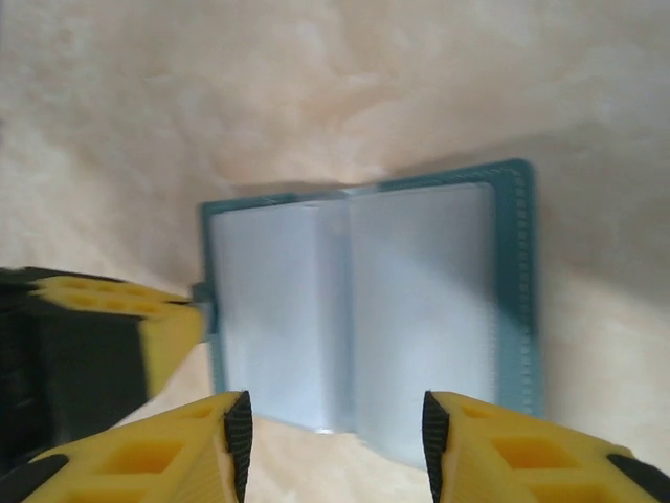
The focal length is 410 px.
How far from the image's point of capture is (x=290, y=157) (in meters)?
0.187

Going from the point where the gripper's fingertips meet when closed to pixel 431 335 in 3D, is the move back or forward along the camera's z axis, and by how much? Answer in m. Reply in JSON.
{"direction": "forward", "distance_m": 0.048}

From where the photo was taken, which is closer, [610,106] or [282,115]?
[610,106]

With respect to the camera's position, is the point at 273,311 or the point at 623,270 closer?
the point at 623,270

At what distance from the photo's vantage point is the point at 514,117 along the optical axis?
13.8 cm

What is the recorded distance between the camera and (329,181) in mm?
177

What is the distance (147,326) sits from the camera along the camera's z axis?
0.155 m

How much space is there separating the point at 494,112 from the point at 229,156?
0.126 m

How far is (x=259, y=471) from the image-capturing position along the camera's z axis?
0.209 metres

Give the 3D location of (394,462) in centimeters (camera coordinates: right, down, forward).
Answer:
(2.4, 8.5, 16.9)

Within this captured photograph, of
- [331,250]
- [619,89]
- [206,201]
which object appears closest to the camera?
[619,89]

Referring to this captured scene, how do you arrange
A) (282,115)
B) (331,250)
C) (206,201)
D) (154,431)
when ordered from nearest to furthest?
(154,431), (331,250), (282,115), (206,201)

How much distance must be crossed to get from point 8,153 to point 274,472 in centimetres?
33.1

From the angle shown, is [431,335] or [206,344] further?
[206,344]

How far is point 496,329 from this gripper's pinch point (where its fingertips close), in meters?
0.063

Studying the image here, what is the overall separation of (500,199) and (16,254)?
14.88 inches

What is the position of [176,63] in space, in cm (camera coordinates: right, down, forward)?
(-8.7, -10.5, 22.3)

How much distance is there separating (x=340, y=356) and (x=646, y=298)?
0.107 meters

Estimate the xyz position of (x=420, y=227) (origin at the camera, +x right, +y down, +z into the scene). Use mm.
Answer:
(29, -10, 141)

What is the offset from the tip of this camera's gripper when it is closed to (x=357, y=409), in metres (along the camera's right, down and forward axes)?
(0.008, 0.027, 0.073)

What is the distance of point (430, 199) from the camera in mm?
139

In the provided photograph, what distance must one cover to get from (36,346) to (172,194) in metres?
0.116

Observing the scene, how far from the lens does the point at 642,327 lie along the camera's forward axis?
123 mm

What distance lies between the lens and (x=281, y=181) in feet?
0.625

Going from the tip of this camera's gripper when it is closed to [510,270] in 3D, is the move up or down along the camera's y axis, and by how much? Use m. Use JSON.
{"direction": "up", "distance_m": 0.031}

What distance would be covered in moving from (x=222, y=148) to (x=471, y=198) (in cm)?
13.2

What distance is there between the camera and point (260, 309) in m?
0.185
